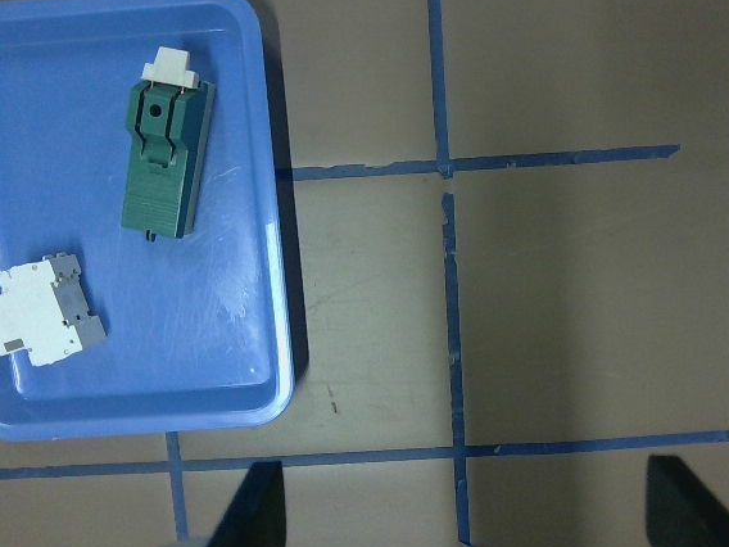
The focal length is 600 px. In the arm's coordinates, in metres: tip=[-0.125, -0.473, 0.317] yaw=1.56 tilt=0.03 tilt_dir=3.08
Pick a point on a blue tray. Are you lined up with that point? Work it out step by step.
Blue tray: at (195, 352)
Where the gripper would land: (432, 296)
Offset right in the picture: about -0.195 m
Offset up in the picture: about -0.042 m
Picture right, in the arm's axes = (cos(yaw), sin(yaw)) = (cos(1.56), sin(1.56)) = (0.011, 1.000)
Picture up, in the arm's axes = (-sin(yaw), cos(yaw)) = (-1.000, 0.011)
Move = offset right * picture right + offset up * picture up = -0.195 * (0.011, 1.000) + (-0.042) * (-1.000, 0.011) = (0.040, -0.195) m
Goal = tip + move = (-0.125, -0.473) + (0.040, -0.195) = (-0.085, -0.668) m
Length of the move = sqrt(0.040^2 + (-0.195)^2) = 0.199 m
Lined up (within 0.02 m)? 0.199 >= 0.02, so no
